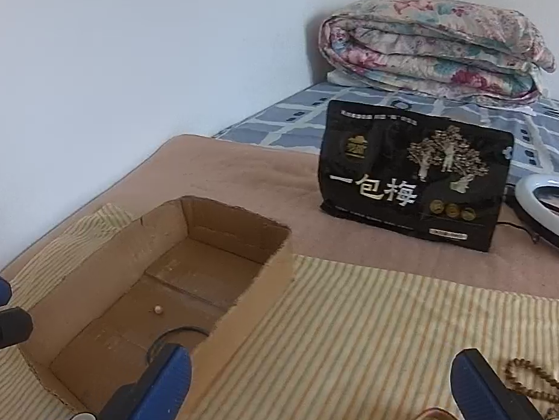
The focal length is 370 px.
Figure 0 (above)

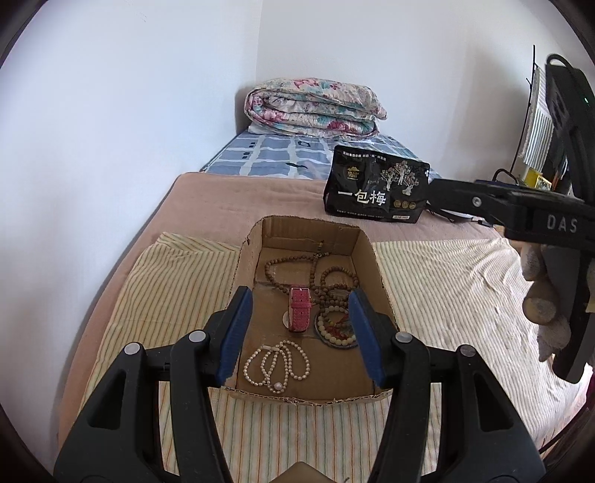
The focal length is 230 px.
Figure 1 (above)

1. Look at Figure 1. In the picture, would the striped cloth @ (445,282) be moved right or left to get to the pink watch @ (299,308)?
Left.
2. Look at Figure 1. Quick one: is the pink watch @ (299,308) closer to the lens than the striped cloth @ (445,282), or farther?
Closer.
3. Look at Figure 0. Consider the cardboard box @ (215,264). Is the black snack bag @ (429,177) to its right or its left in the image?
Right.
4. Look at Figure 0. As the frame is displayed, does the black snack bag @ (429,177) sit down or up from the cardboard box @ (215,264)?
Up.
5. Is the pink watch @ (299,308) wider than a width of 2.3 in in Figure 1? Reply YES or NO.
NO.
